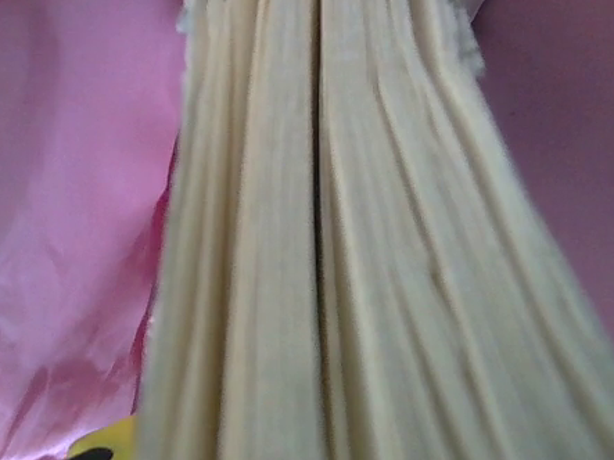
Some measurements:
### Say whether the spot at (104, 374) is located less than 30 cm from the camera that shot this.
Yes.

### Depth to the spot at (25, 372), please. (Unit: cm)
16.5 cm.

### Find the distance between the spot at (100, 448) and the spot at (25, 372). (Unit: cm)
11.8 cm.

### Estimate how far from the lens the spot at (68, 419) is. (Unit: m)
0.179 m.

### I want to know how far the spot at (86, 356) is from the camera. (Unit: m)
0.195 m.

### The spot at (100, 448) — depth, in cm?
6.5 cm.

